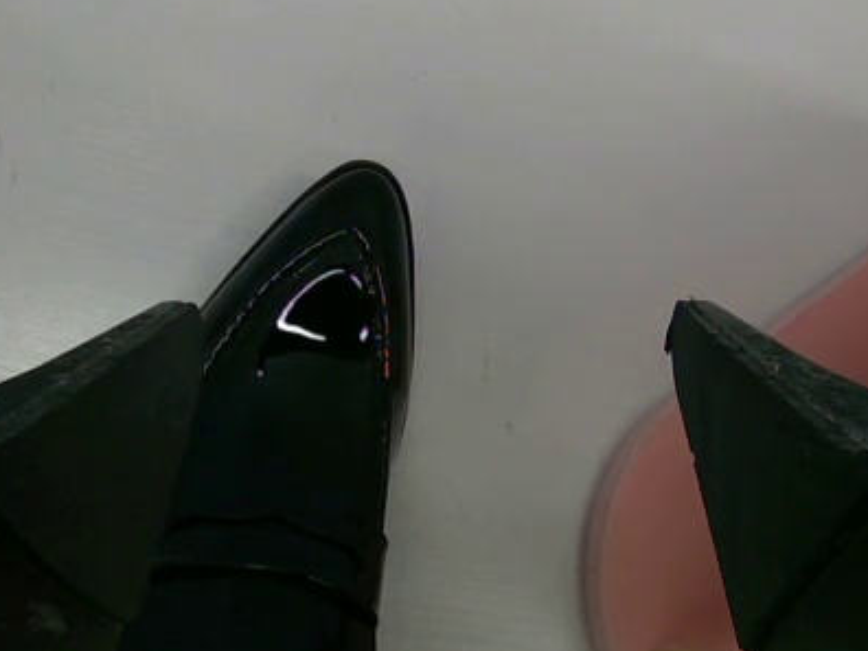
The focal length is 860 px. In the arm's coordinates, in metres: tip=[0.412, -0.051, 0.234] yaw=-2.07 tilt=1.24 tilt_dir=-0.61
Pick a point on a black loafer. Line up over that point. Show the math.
Black loafer: at (250, 638)
Spot straight below the gripper: (321, 410)
Offset right in the picture ≈ -0.020 m
Offset up in the picture ≈ -0.066 m
Picture right, in the arm's axes = (cos(yaw), sin(yaw)) = (cos(-2.07), sin(-2.07)) = (-0.479, -0.878)
Picture up, in the arm's axes = (-sin(yaw), cos(yaw)) = (0.878, -0.479)
Move = offset right × picture right + offset up × picture up = -0.020 × (-0.479, -0.878) + (-0.066) × (0.878, -0.479) = (-0.048, 0.049) m
Target = tip + move = (0.412, -0.051) + (-0.048, 0.049) = (0.364, -0.002) m
Distance to move = √((-0.048)² + 0.049²) = 0.069 m
Lined up before the move (within 0.02 m)? 0.069 ≥ 0.02, so no
